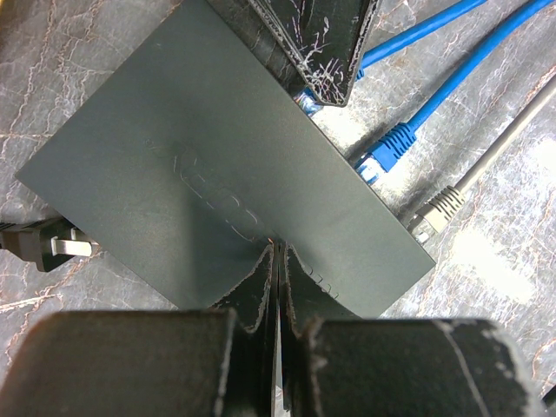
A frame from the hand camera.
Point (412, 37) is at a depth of 0.154 meters.
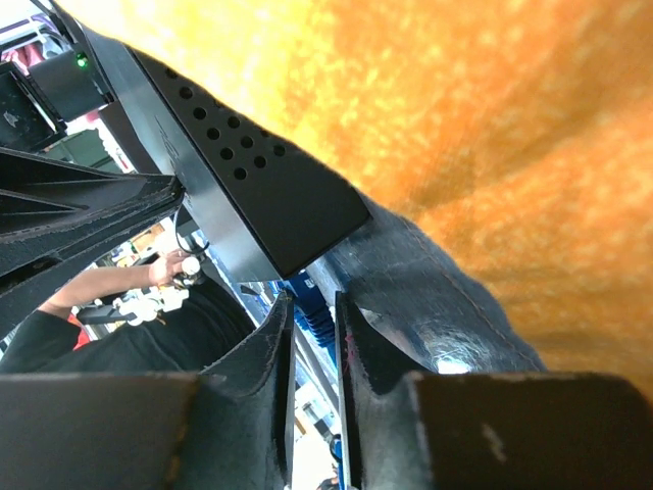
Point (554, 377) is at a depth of 0.034 meters.
